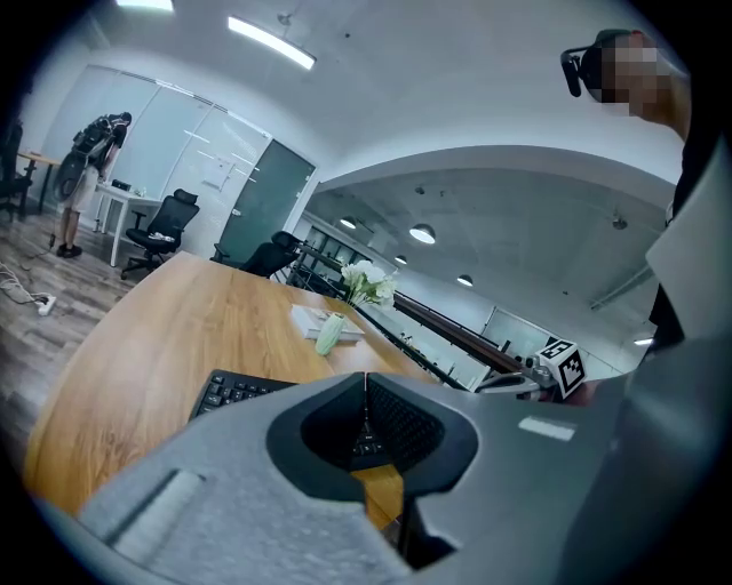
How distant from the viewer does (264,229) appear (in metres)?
2.528

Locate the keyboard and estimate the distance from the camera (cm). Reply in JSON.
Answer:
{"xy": [235, 393], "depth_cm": 20.6}

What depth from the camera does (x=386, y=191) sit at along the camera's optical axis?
3.905 m

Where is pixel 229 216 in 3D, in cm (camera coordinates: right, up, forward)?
(-206.6, 111.5, 210.9)

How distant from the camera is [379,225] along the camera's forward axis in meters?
5.427

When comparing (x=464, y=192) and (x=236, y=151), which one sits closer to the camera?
(x=236, y=151)

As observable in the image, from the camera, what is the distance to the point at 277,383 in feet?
0.882

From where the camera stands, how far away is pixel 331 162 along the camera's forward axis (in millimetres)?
2681

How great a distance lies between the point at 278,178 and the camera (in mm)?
2345

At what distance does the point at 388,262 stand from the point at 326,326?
5713 mm

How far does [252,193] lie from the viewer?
2.200 meters

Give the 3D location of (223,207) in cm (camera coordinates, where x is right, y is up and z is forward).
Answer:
(-211.9, 123.4, 200.6)

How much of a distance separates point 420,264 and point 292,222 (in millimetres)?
4279

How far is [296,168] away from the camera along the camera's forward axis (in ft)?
7.992

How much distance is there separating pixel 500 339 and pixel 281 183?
6886mm

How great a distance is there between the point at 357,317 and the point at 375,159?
5.986 ft

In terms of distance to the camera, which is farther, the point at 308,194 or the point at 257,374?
the point at 308,194

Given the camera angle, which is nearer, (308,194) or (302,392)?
(302,392)
